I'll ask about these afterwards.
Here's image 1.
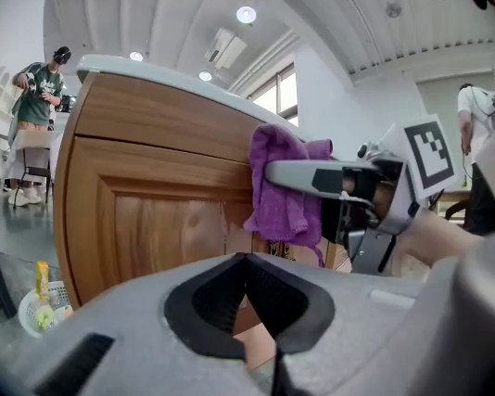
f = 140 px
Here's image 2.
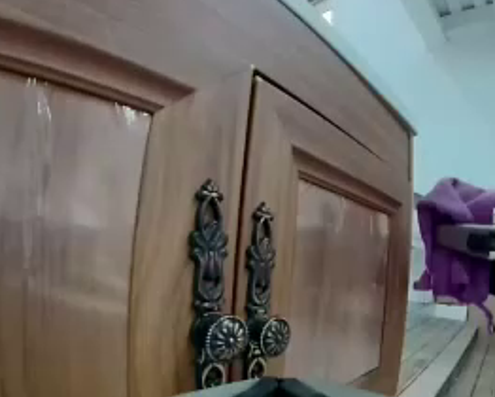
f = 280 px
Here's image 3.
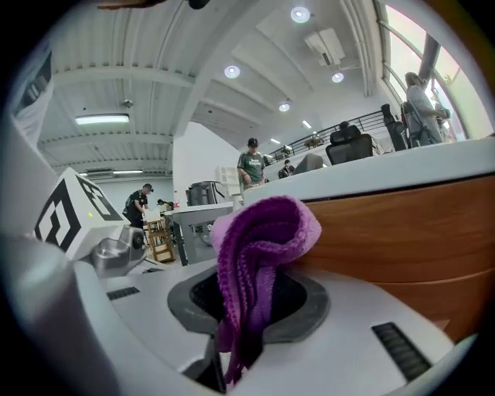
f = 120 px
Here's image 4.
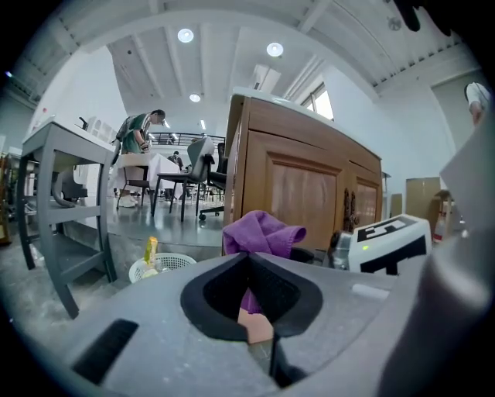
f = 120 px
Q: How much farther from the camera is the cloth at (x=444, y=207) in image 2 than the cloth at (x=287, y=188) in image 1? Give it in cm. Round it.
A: 13 cm
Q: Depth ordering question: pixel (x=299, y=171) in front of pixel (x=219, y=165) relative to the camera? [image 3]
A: Yes
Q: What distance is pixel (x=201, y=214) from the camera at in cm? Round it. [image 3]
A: 74 cm
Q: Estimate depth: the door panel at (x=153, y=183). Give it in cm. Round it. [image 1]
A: 12 cm
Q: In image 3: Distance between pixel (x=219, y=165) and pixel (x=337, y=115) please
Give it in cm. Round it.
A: 534 cm
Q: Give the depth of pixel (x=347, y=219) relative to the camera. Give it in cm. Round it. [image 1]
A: 13 cm
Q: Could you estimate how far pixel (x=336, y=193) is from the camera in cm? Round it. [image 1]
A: 11 cm
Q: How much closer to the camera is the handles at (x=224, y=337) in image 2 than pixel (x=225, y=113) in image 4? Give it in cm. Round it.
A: 501 cm
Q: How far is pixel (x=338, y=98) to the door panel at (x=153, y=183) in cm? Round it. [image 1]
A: 314 cm
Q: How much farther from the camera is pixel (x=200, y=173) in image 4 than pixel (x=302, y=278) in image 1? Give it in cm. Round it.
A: 102 cm
